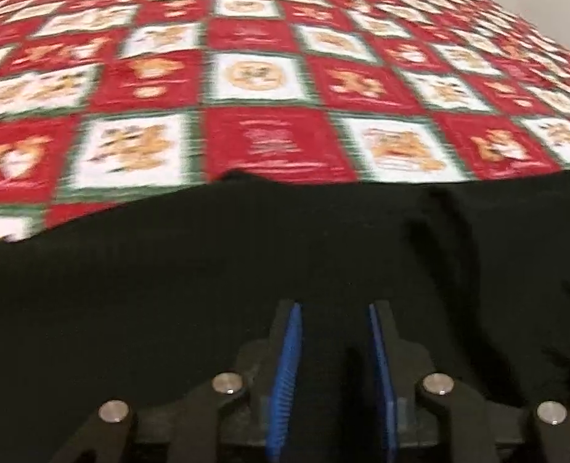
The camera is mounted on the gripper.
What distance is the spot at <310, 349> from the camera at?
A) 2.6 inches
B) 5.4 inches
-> B
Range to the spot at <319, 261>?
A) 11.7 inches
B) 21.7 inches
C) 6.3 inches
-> C
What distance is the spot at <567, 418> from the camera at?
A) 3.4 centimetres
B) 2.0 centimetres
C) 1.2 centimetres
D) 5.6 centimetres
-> D
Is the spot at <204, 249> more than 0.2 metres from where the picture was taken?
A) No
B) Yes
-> A
